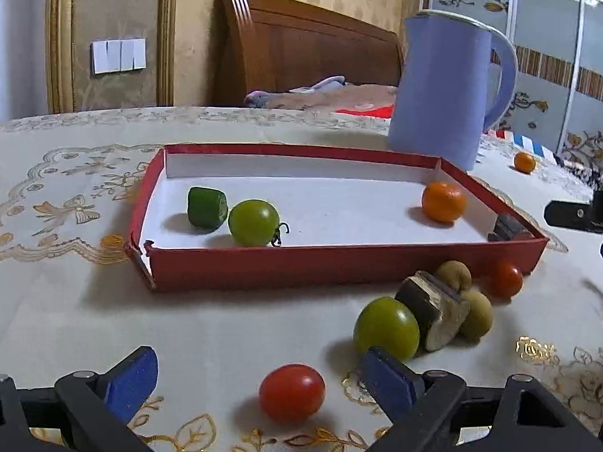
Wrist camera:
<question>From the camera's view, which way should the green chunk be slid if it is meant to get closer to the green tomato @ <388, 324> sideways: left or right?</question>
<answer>right</answer>
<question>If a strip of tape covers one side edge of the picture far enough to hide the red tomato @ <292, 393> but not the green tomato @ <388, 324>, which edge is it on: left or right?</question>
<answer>left</answer>
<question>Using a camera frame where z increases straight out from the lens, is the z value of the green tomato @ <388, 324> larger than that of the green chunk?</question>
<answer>no</answer>
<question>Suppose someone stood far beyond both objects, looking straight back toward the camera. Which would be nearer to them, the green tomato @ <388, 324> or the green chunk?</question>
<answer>the green chunk</answer>
